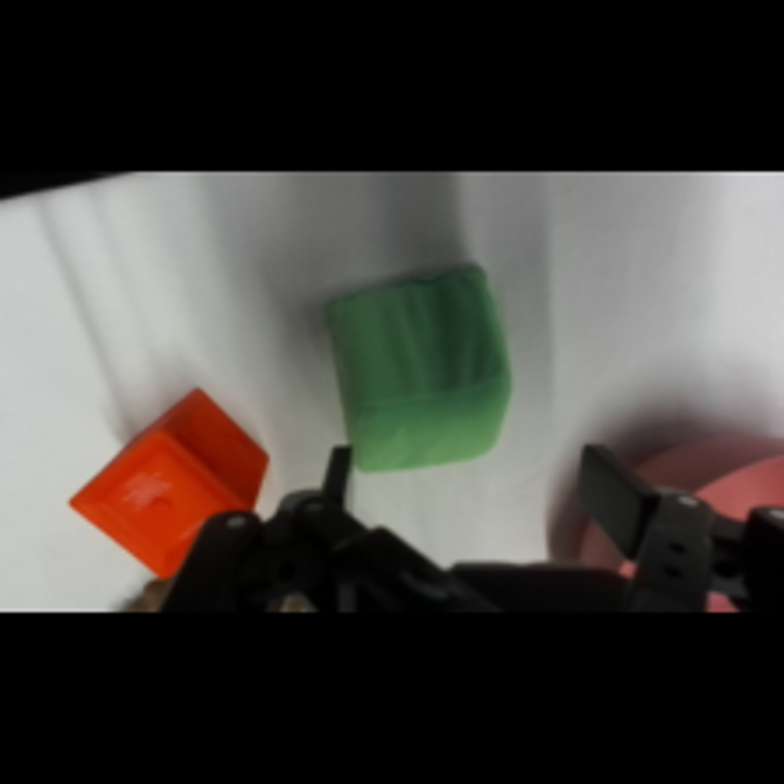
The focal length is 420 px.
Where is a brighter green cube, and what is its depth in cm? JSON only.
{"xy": [421, 365], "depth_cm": 18.7}
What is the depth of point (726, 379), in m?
0.248
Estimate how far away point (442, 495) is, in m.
0.256
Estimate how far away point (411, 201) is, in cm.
20.0
